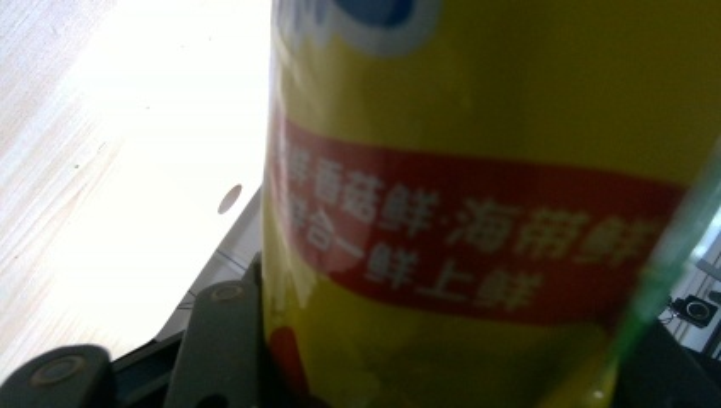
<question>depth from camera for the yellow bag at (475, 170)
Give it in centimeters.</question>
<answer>Approximately 4.8 cm</answer>
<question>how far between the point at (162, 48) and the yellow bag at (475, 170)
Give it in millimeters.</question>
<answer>Approximately 257 mm</answer>
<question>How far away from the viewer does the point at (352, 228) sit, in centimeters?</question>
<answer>Approximately 5.4 cm</answer>
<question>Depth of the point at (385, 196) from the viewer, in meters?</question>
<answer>Approximately 0.051 m</answer>
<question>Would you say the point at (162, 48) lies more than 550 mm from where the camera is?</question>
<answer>Nope</answer>
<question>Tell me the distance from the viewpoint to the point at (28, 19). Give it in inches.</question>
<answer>Approximately 6.2 in</answer>
